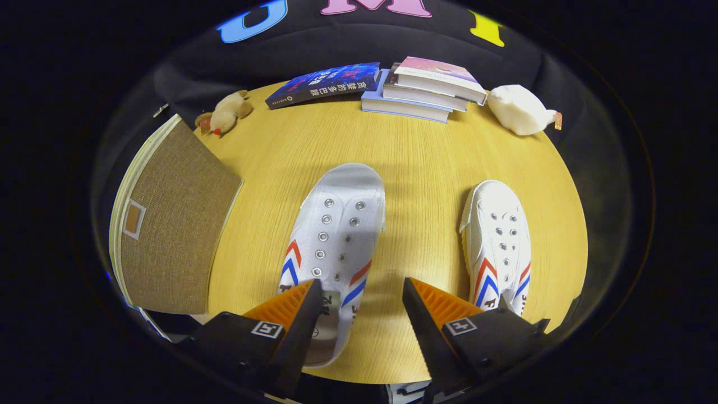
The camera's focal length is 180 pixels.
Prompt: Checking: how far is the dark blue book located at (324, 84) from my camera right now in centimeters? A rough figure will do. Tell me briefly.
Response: Somewhere near 28 cm.

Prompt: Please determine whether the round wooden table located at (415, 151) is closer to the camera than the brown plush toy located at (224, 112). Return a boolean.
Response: True

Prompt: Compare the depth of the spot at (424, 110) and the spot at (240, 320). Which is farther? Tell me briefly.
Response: The spot at (424, 110) is deeper.

